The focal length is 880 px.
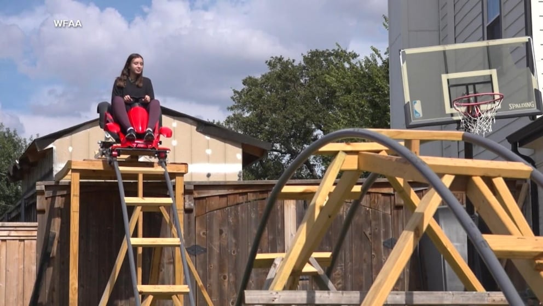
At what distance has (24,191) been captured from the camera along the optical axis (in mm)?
20875

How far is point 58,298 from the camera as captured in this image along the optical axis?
10.6 m

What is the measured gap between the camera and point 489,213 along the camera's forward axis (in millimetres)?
4879

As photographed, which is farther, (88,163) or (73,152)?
(73,152)

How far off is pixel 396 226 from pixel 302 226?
557cm

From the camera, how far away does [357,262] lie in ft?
36.7

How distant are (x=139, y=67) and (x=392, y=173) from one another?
6.52m

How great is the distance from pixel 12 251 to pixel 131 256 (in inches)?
90.9

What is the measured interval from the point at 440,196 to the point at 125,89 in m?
7.40

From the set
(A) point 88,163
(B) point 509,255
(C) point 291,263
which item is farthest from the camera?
(A) point 88,163

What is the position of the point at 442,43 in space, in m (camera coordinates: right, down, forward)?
(3.10, -1.99, 15.94)

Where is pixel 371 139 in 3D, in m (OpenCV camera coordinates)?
(0.56, -0.08, 4.93)

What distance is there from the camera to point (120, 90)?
1093cm

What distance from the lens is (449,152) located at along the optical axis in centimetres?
1472

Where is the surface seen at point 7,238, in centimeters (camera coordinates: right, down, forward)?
(-325, 105, 1084)

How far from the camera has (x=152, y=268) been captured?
35.1 feet

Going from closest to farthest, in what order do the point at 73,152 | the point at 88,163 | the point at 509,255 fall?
the point at 509,255
the point at 88,163
the point at 73,152

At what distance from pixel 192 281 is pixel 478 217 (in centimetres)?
359

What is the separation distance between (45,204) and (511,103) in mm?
6005

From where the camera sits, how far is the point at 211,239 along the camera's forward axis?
11055 mm

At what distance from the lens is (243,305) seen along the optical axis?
9.30 metres

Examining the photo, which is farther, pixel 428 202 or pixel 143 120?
pixel 143 120

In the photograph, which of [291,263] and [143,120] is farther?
[143,120]
